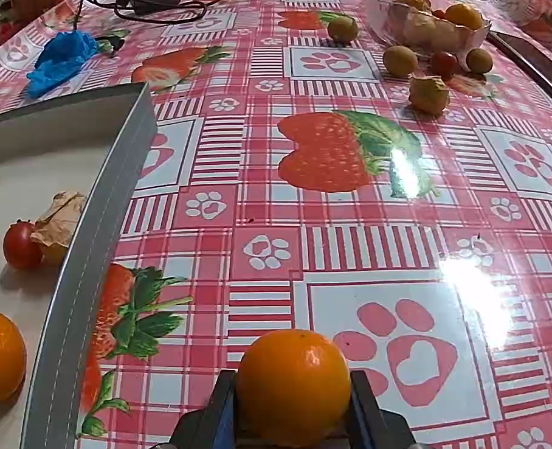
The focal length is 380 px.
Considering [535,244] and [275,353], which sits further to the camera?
[535,244]

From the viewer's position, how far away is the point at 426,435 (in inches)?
4.10

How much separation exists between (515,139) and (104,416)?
28.8cm

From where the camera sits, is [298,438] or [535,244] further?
[535,244]

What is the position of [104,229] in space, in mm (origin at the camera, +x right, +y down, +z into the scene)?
(-73, 0, 149)

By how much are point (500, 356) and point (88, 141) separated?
0.833ft

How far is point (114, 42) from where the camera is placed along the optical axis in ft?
1.054

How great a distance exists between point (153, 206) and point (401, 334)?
128 millimetres

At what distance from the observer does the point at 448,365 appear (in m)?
0.121

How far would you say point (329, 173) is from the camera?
0.625 feet

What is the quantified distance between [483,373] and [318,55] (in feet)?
0.889

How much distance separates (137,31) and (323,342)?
1.365 ft

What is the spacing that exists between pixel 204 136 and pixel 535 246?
19.2 cm

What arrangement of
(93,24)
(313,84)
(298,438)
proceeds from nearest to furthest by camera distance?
(298,438)
(313,84)
(93,24)

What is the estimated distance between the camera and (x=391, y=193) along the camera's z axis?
18.1 cm

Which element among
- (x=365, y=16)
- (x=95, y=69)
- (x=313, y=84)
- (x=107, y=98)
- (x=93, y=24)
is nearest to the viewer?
(x=107, y=98)

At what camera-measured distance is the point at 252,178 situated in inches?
7.41

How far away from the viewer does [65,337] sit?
4.29 inches

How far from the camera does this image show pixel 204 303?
0.465ft

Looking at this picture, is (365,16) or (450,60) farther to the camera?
(365,16)

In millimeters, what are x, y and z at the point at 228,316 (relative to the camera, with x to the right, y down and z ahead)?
(-18, 34, 138)

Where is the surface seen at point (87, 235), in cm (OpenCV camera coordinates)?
(-7.2, 0.2, 13.1)

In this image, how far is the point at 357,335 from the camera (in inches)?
5.17
